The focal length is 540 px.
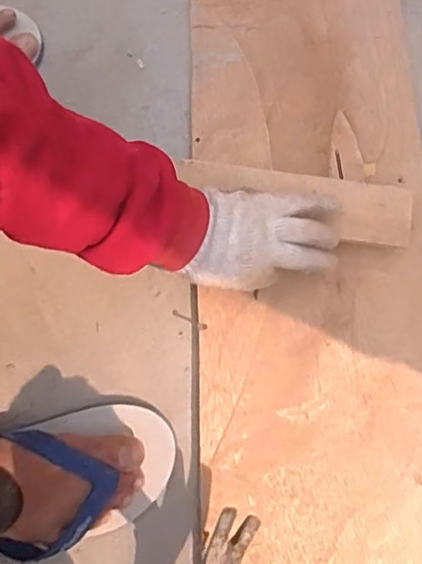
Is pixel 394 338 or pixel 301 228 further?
pixel 394 338

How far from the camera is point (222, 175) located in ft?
1.634

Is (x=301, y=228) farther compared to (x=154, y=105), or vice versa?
(x=154, y=105)

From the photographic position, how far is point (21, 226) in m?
0.316

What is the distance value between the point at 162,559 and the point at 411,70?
528mm

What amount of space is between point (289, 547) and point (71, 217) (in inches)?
14.20

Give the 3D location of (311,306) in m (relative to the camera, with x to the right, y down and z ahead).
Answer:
(0.100, 0.018, 0.530)

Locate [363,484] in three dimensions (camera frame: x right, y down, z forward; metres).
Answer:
(0.141, 0.175, 0.521)

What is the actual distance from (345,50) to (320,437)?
387 millimetres

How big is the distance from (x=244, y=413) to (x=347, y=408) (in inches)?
3.79

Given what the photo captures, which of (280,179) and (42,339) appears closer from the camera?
(280,179)

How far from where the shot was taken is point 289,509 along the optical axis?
1.717 feet

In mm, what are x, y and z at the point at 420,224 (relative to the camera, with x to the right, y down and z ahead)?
(212, -60, 521)

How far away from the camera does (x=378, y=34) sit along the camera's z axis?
52.9 centimetres

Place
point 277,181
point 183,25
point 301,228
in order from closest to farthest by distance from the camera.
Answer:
point 301,228
point 277,181
point 183,25

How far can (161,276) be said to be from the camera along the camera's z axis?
0.551m

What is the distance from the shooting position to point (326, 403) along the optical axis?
0.526m

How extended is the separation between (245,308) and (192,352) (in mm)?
66

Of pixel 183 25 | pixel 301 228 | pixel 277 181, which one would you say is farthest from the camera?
pixel 183 25

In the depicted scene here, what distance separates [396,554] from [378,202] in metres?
0.309

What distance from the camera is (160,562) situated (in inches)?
21.02

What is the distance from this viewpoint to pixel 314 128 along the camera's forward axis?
1.757 feet

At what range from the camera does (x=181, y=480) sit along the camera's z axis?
535 mm
